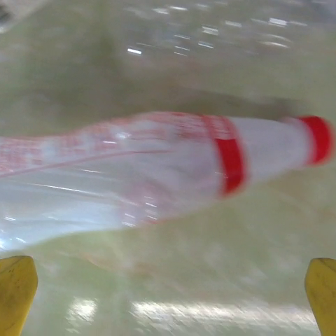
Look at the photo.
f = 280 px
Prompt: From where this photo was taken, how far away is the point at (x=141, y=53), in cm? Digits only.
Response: 17.4

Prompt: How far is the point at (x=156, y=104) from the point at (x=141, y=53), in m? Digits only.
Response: 0.033

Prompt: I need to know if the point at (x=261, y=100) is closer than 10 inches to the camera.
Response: Yes.

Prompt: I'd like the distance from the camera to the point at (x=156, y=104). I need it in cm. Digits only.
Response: 17.5

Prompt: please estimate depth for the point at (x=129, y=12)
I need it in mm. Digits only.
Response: 173

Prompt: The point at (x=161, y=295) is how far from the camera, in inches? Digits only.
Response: 6.9

